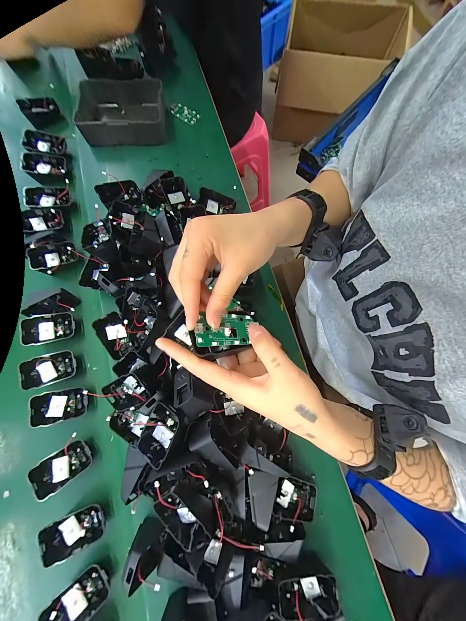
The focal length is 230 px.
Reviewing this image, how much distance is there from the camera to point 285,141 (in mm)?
1338

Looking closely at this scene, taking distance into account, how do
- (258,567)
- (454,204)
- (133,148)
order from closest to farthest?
(454,204) → (258,567) → (133,148)

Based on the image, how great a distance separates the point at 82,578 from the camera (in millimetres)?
285

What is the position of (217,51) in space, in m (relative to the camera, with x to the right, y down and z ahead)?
(-0.042, -0.697, 0.611)

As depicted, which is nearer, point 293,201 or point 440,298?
point 440,298

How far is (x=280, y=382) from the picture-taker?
7.17 inches

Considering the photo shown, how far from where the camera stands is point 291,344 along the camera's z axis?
0.421 metres

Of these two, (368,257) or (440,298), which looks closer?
(440,298)

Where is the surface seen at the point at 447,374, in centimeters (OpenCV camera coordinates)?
(16.9, 5.0, 17.9)

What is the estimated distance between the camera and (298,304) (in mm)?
465

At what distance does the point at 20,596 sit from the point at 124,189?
0.617 m

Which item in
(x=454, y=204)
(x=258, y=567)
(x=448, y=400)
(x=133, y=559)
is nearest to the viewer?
(x=454, y=204)

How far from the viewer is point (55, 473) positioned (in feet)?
1.024

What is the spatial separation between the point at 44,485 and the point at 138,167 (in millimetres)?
552

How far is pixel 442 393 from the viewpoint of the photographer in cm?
18.4

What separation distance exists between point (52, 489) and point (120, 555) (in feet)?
0.429

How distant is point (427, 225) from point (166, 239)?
1.074 feet

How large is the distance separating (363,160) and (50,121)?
637 millimetres

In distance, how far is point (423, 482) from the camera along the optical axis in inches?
9.19

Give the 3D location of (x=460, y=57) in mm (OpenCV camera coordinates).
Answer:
(151, -167, 151)

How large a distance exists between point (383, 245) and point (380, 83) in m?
0.865

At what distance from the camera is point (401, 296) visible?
20.6 cm

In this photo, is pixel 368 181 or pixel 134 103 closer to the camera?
pixel 368 181
